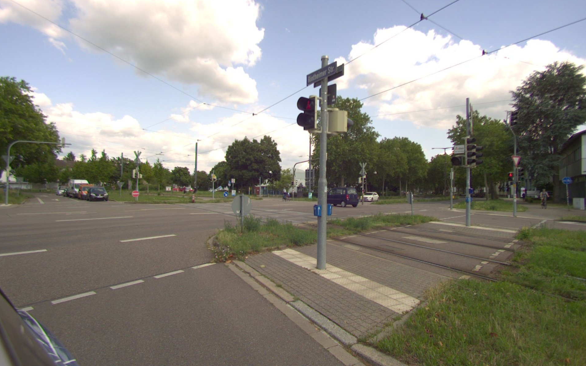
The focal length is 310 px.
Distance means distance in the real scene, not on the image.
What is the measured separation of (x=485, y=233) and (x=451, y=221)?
3948mm

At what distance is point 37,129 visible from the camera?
3361cm

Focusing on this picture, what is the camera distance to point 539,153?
40.2 meters

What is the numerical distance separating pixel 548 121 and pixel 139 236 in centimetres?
4788

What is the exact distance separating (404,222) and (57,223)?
46.1 ft

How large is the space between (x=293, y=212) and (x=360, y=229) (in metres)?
10.1

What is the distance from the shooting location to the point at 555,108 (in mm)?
38221

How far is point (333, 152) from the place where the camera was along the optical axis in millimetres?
50676

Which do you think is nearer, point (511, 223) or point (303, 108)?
point (303, 108)

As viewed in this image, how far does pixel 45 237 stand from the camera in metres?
8.55

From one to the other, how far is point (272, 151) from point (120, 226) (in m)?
56.0

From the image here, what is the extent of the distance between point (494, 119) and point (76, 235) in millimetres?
73188

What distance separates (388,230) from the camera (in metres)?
11.3

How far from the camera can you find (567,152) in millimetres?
47457

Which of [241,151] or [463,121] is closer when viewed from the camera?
[463,121]

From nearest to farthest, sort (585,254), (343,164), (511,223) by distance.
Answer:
1. (585,254)
2. (511,223)
3. (343,164)

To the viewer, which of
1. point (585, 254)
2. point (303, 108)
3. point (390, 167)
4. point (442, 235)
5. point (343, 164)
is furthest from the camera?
point (390, 167)

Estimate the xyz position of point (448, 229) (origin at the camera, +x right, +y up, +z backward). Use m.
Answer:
(5.95, -1.71, -11.86)

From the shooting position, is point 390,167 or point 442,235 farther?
point 390,167

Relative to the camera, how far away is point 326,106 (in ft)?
17.5

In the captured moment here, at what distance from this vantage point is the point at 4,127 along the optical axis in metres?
31.0

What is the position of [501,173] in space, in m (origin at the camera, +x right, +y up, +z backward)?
(33.30, 1.54, -49.48)

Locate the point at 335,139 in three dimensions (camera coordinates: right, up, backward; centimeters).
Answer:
(692, 683, -5016)
